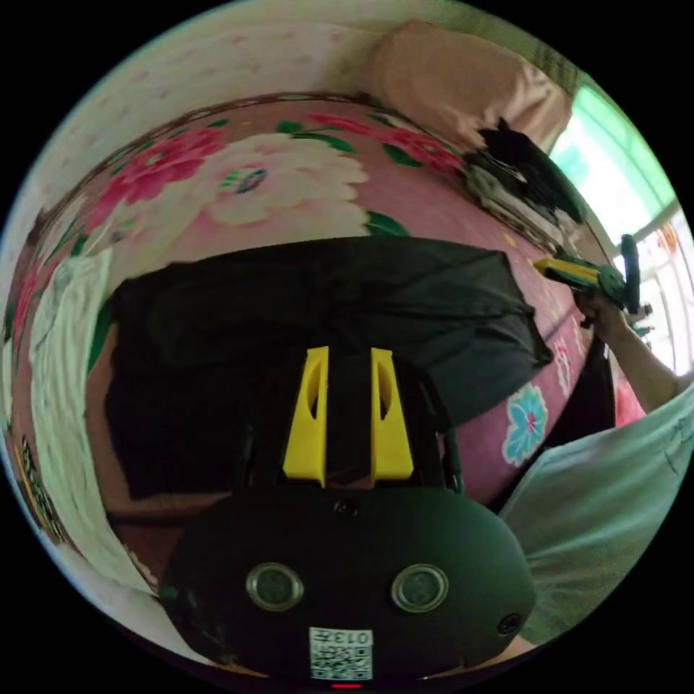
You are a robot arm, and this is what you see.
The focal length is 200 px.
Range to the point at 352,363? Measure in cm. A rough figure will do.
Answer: 22 cm.
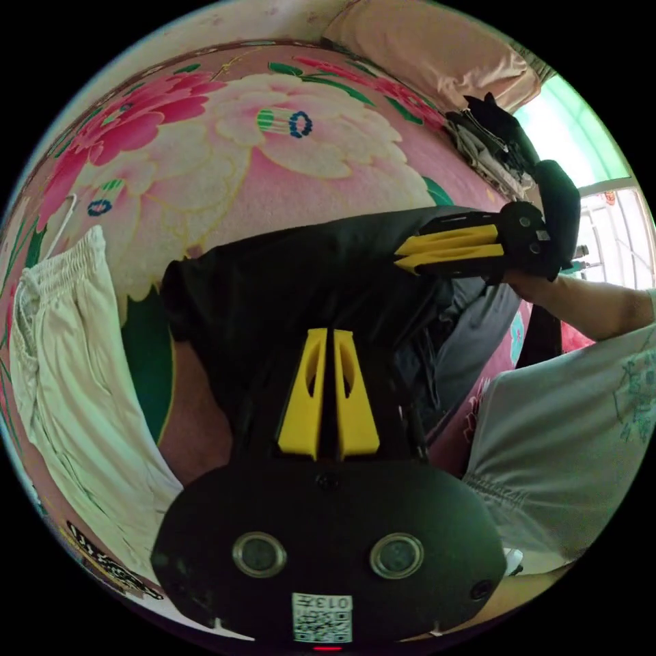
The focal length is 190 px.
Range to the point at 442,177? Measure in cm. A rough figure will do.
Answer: 31 cm.
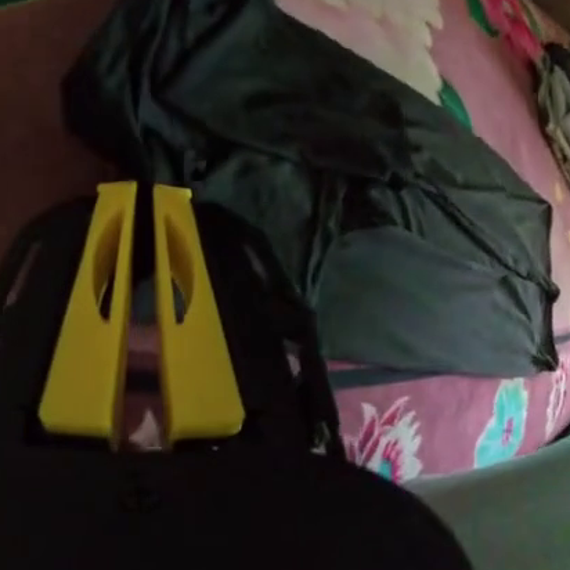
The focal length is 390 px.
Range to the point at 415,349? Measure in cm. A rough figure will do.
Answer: 37 cm.
